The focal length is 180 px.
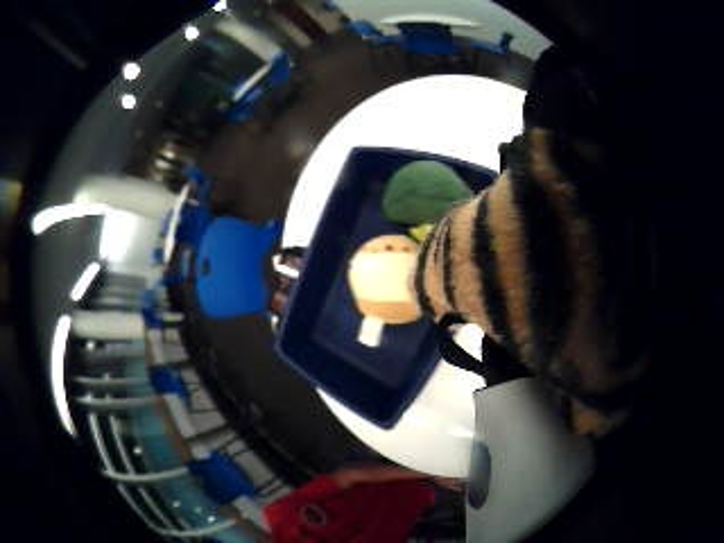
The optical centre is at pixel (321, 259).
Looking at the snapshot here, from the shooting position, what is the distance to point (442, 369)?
24.1 centimetres
